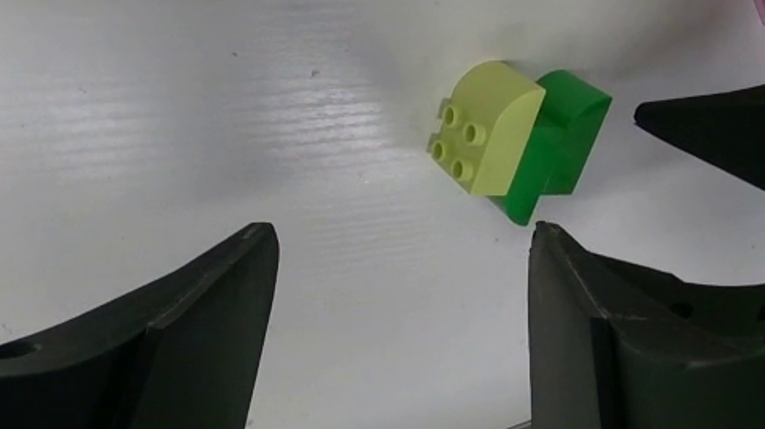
* **the dark green lego at [573, 110] offset left or right of the fingertips (centimetres; use signs: + is right):** +7
* **the pale yellow-green lego at [489, 116] left or right of hand:** right
* **remaining stroke from the jaw tips to the dark green lego at [573, 110] (centimetres):** 10
